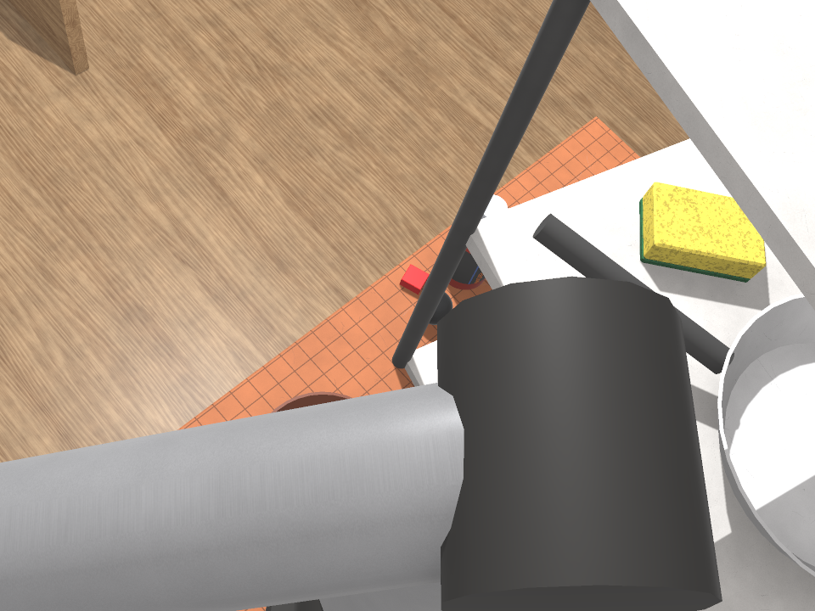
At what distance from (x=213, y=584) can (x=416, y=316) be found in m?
0.533

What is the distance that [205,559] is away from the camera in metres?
0.337

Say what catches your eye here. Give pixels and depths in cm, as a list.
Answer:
- block (414, 279): 100.7 cm

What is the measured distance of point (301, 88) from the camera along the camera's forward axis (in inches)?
84.79

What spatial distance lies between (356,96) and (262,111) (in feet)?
0.763

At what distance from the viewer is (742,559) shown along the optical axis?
64.0 centimetres

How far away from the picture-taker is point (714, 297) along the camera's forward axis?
733 mm

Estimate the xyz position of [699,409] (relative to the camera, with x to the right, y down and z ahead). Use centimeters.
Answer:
(22.3, 8.0, 68.5)

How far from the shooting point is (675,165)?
30.90 inches

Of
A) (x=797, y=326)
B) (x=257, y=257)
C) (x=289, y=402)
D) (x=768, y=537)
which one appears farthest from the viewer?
(x=257, y=257)

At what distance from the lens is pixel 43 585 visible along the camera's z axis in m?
0.350

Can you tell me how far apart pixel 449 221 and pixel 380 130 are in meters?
0.288

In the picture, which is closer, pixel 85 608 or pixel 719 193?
pixel 85 608

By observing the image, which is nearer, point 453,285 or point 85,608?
point 85,608

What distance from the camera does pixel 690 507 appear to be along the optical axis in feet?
1.001

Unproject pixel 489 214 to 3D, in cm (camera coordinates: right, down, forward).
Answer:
(8.4, -9.4, 91.7)

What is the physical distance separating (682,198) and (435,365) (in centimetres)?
33.9

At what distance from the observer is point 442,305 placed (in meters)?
0.971
